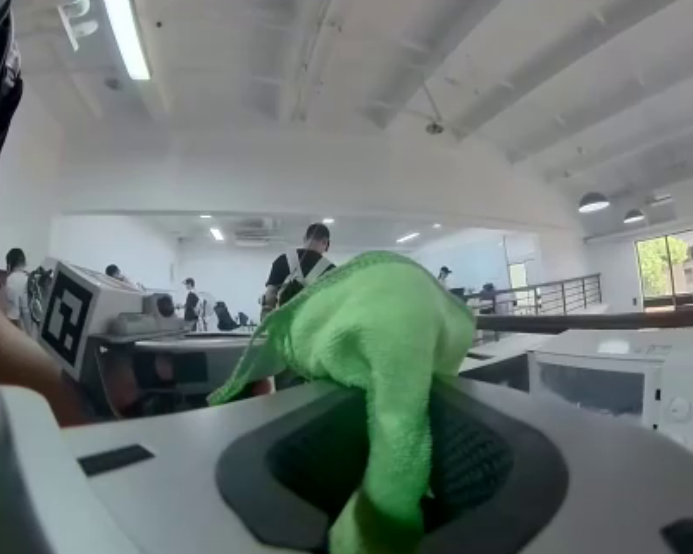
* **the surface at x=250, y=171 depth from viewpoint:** 9.5ft
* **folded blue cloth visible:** no
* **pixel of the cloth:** x=364, y=363
